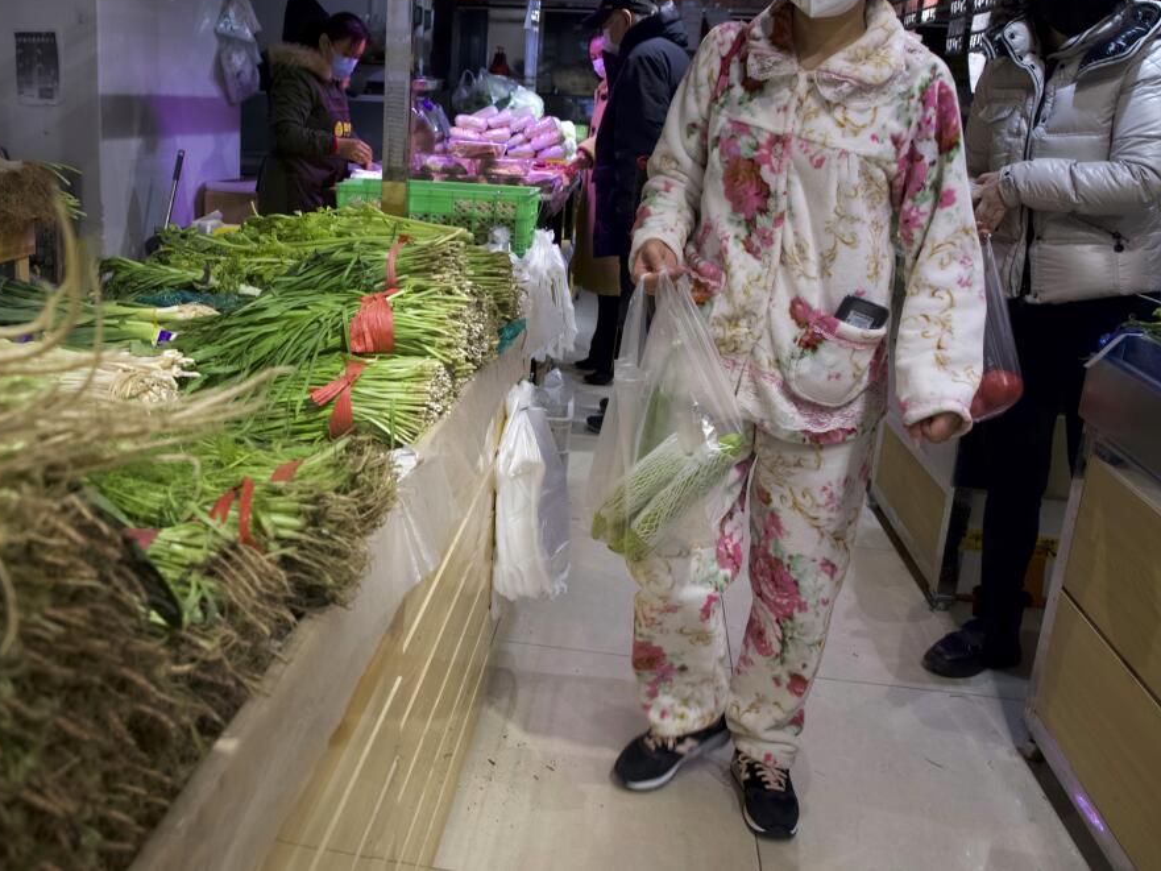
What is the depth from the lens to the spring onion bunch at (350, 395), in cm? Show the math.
Opposite edges: (264, 395), (451, 404)
Physical size parallel to the image plane ≈ 31.6 cm
Size in pixels = √((451 - 264)² + (404 - 395)²) = 187 px
Focal length ≈ 1040 px
Distance = focal length · physical size / size in pixels = 1040 · 31.6 / 187 = 175.7 cm
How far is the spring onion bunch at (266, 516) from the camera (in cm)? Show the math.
Opposite edges: (103, 501), (396, 474)
Physical size parallel to the image plane ≈ 33.1 cm
Size in pixels = √((396 - 103)² + (501 - 474)²) = 294 px
Distance = focal length · physical size / size in pixels = 1040 · 33.1 / 294 = 117.1 cm
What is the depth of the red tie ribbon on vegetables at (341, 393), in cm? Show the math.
Opposite edges: (349, 359), (333, 437)
Physical size parallel to the image plane ≈ 13.1 cm
Size in pixels = √((349 - 333)² + (437 - 359)²) = 80 px
Distance = focal length · physical size / size in pixels = 1040 · 13.1 / 80 = 170.3 cm
